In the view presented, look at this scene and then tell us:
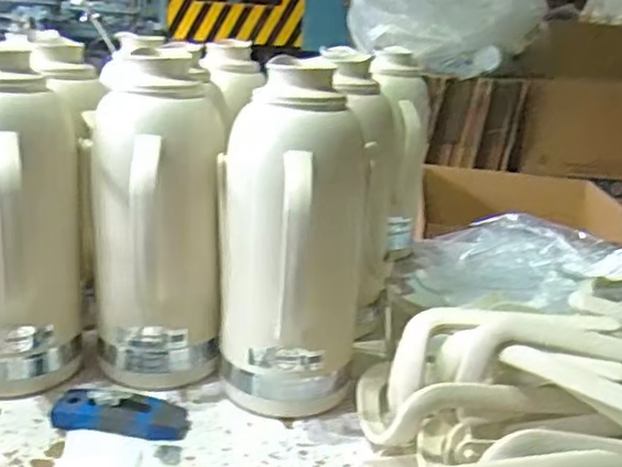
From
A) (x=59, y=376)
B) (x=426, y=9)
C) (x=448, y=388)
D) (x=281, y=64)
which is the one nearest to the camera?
(x=448, y=388)

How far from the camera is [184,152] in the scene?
27.99 inches

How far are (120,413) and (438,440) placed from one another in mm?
328

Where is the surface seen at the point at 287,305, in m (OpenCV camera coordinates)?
(-0.023, 0.071, 0.656)

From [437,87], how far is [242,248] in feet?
5.372

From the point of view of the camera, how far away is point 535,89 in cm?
224.7

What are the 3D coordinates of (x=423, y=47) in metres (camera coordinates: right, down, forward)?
(0.361, -0.597, 2.156)

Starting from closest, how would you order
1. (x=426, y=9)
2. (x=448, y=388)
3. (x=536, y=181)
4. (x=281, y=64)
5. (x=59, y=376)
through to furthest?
(x=448, y=388), (x=281, y=64), (x=59, y=376), (x=536, y=181), (x=426, y=9)

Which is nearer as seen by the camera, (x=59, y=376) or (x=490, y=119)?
(x=59, y=376)

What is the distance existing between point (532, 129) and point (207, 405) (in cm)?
185.2

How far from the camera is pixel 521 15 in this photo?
221.8 cm

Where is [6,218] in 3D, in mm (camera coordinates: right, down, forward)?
(-295, -14, 637)

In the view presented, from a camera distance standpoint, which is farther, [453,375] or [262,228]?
[262,228]

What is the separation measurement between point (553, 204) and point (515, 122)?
0.333 metres

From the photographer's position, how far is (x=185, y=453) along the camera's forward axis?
668 millimetres

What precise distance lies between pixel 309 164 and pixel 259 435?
291 millimetres

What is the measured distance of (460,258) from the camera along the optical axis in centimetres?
121.9

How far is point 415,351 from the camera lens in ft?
2.146

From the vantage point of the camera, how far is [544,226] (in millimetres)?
1260

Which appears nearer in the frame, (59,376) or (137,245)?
(137,245)

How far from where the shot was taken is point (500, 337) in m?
0.622

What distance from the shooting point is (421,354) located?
0.651 metres

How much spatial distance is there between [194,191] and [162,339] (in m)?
0.182
